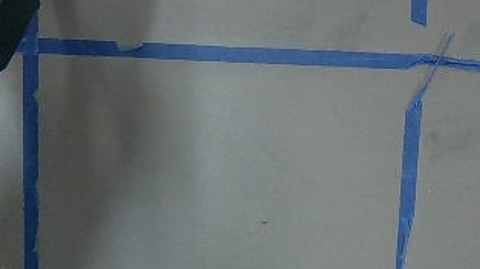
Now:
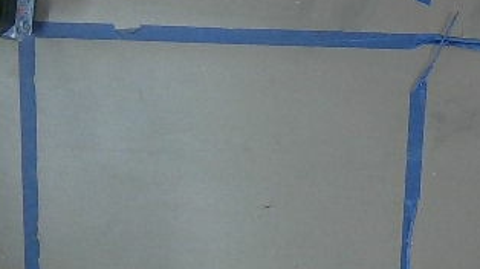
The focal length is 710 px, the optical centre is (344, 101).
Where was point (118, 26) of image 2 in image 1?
[121, 44]
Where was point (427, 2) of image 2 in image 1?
[423, 23]
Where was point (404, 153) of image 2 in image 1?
[399, 171]
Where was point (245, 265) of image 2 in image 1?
out of view
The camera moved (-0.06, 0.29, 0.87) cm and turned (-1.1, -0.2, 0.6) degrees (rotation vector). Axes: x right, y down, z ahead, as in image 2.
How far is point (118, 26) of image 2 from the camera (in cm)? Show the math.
In image 1: (121, 44)
Lens distortion: small
Without the rotation = (121, 44) rotated by (1.1, 0.2, -0.6) degrees = (123, 33)
Shift in y = 33 - 26 = 7 px, too small to triangulate
Estimated depth ≈ 43.6 cm
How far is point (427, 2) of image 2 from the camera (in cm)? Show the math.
In image 1: (423, 23)
Lens distortion: small
Without the rotation = (423, 23) rotated by (1.1, 0.2, -0.6) degrees = (425, 8)
Shift in y = 8 - 2 = 6 px, too small to triangulate
Estimated depth ≈ 43.5 cm
